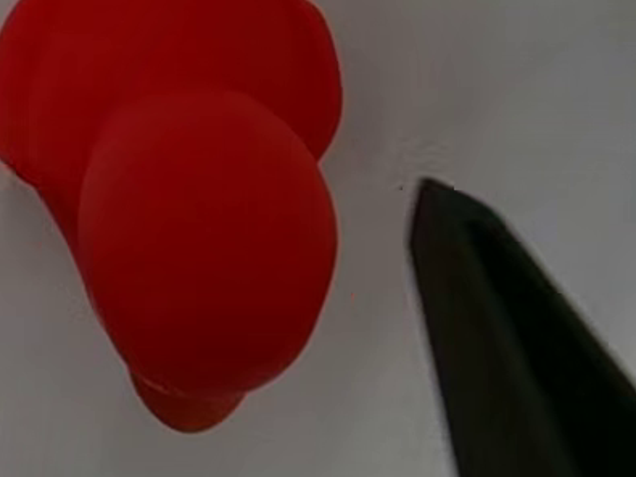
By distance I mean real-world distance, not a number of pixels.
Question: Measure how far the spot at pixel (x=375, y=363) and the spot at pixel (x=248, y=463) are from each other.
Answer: approx. 26 millimeters

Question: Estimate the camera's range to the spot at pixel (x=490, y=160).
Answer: approx. 175 millimeters

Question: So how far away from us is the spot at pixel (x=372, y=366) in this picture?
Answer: approx. 174 millimeters

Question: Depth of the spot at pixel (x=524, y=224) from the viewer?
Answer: approx. 178 millimeters

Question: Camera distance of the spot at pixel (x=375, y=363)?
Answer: approx. 174 millimeters

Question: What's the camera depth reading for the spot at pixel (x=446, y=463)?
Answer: approx. 181 millimeters

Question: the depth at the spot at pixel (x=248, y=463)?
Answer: approx. 170 millimeters

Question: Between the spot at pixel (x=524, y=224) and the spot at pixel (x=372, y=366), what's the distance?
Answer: approx. 33 millimeters

